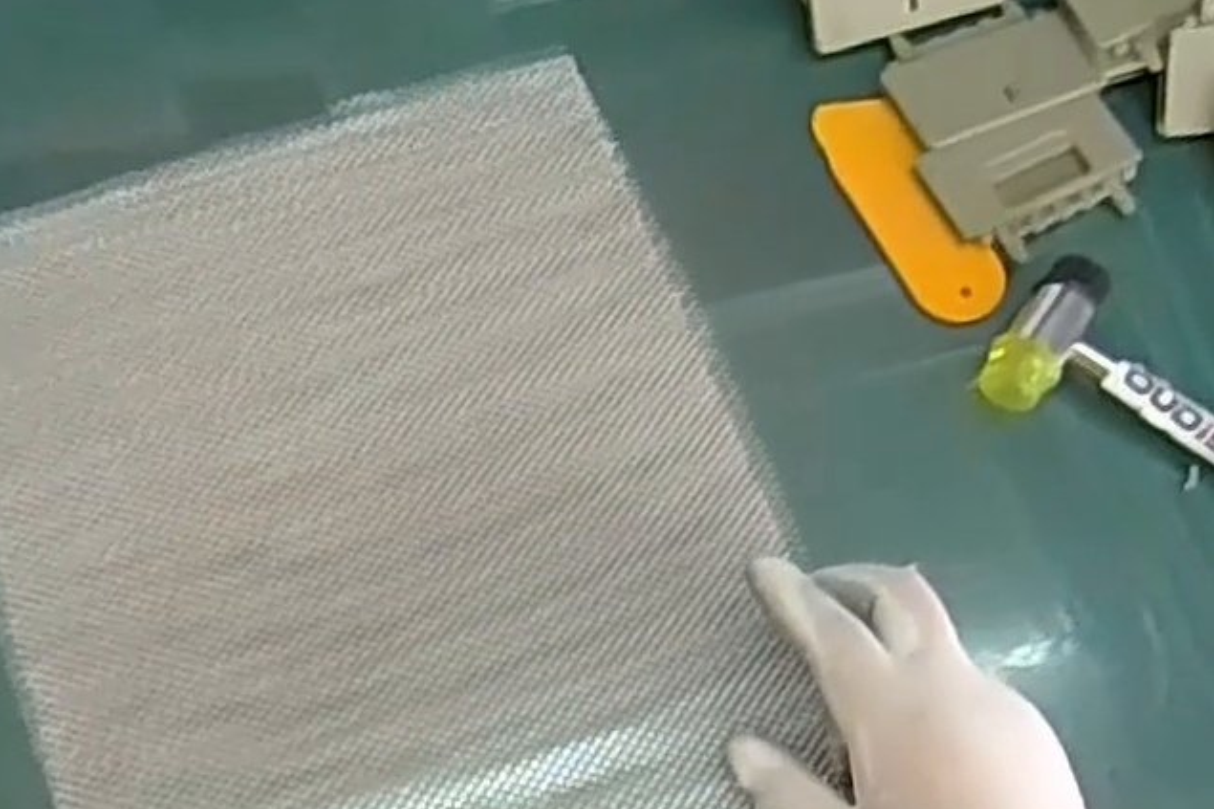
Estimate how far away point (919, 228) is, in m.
0.54
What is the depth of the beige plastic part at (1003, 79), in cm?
54.9
